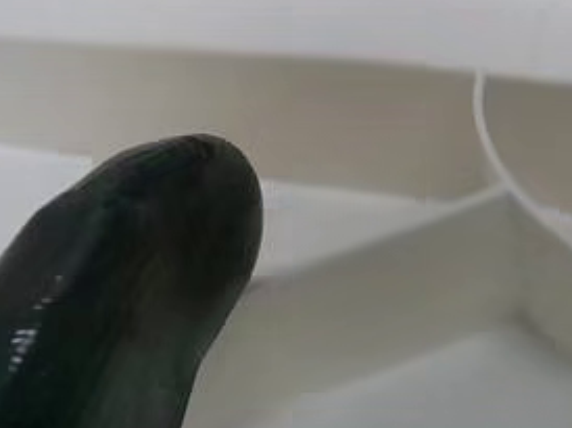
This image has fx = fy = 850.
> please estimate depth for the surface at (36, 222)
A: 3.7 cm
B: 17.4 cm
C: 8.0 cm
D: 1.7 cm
C: 8.0 cm
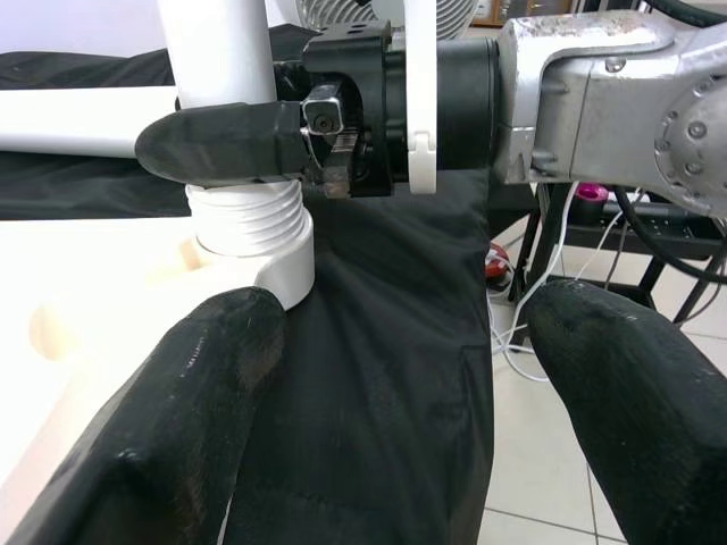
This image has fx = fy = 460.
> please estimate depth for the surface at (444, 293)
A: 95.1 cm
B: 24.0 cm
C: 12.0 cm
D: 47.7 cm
B: 24.0 cm
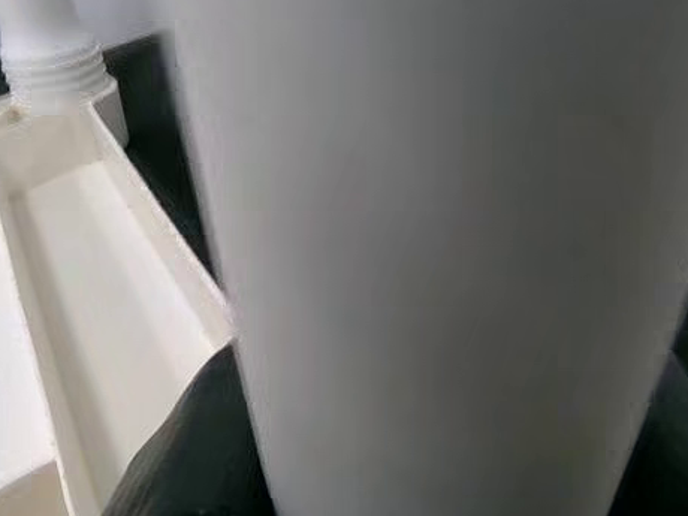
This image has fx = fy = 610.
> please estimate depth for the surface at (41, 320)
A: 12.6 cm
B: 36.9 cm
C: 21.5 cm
C: 21.5 cm
